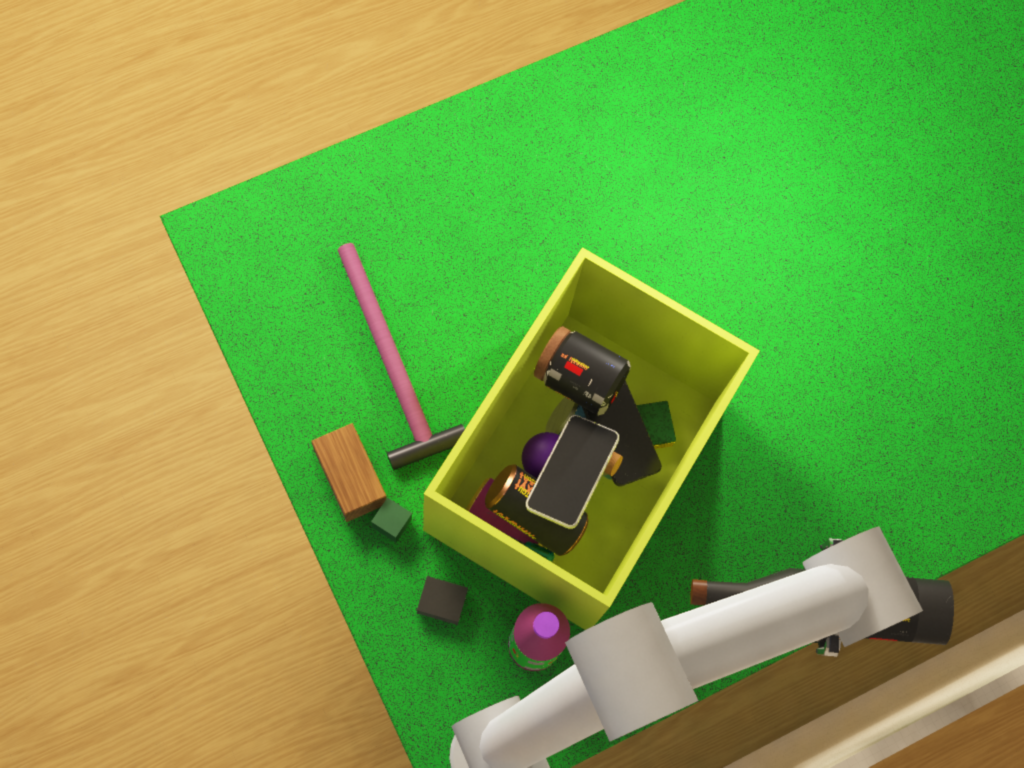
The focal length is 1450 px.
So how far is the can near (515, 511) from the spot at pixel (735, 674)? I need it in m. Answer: 0.39 metres.
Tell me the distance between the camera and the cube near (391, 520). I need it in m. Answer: 1.92 metres.
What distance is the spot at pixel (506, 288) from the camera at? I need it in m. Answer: 2.07 metres.
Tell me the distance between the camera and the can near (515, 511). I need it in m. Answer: 1.81 metres.
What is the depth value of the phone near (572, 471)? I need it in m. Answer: 1.82 metres.
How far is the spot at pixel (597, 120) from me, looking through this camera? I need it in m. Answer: 2.16 metres.
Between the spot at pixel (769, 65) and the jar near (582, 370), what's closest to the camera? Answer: The jar near (582, 370).
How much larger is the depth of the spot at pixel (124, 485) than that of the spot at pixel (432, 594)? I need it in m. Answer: 0.97 metres.
